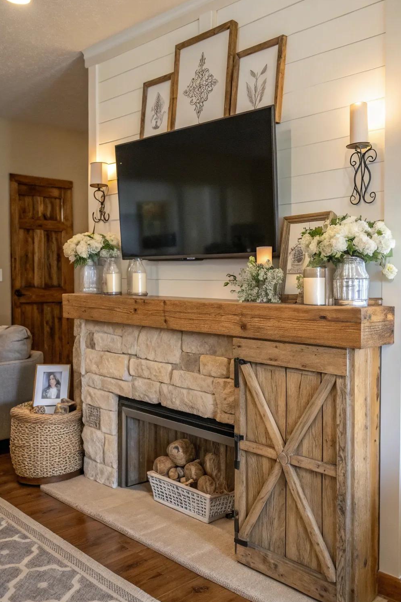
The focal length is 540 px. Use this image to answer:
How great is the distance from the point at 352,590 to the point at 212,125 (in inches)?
79.9

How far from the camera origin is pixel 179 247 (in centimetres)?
281

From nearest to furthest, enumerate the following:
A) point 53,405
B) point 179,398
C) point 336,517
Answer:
point 336,517
point 179,398
point 53,405

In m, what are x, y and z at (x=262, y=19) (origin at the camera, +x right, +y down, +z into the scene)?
(0.29, -1.31, 2.52)

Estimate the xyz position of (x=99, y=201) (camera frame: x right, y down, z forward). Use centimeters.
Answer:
(-65, -64, 347)

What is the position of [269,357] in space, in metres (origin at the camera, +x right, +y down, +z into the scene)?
(0.27, 0.23, 2.14)

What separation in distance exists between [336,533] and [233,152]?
1645mm

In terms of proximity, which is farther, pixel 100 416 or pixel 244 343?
pixel 100 416

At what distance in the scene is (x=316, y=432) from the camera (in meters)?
2.00

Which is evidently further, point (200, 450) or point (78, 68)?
point (78, 68)

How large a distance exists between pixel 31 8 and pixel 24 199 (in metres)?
2.46

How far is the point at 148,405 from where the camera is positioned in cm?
294

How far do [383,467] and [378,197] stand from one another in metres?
1.04

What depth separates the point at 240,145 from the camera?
8.04 feet

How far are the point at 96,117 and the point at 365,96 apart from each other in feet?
6.32

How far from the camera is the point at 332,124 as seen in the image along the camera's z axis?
2.27 m

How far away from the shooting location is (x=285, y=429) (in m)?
2.10

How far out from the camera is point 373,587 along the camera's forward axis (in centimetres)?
204

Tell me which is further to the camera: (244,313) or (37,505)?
(37,505)

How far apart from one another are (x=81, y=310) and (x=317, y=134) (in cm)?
167

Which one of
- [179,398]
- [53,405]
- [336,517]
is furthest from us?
[53,405]

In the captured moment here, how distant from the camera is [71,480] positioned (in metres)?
3.22

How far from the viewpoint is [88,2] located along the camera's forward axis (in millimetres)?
2793
